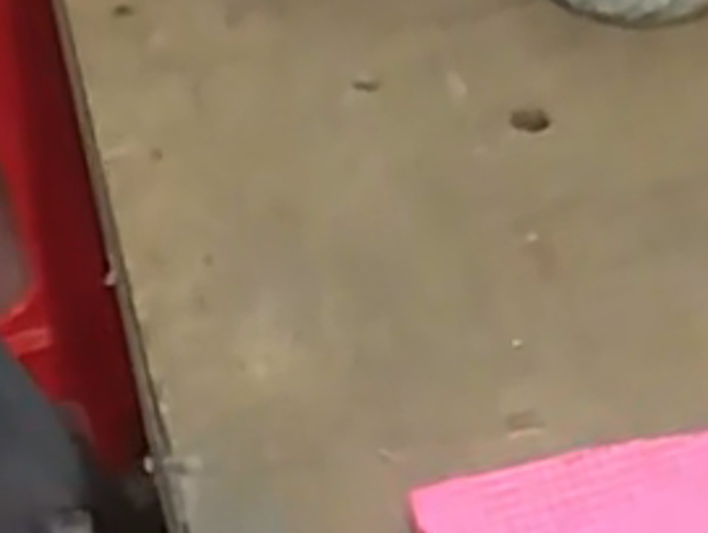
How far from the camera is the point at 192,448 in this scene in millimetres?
455

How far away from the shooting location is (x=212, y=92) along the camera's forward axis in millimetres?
552

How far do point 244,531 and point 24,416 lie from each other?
1.821ft

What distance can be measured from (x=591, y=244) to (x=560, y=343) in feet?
0.130

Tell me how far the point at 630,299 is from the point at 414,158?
83 mm

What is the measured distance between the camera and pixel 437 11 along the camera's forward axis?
569 mm

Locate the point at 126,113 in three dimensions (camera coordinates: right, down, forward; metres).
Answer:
(-0.074, -0.050, 0.537)

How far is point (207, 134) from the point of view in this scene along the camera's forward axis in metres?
0.536

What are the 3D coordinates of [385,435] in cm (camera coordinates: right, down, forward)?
(0.9, 4.6, 45.8)

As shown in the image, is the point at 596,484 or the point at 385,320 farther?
the point at 385,320

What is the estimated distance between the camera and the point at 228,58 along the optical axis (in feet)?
1.843

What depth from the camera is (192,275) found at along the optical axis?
0.496m

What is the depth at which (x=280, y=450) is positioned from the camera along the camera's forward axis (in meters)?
0.455

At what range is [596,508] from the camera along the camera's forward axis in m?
0.430

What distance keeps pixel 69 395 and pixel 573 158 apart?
720mm

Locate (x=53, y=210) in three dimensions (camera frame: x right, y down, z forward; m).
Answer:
(-0.201, -0.038, 1.100)

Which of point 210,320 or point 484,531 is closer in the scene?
point 484,531

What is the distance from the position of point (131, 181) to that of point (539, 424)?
15.1cm

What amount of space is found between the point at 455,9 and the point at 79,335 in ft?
2.130

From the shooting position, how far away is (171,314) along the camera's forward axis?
487mm

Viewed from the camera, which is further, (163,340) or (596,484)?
(163,340)
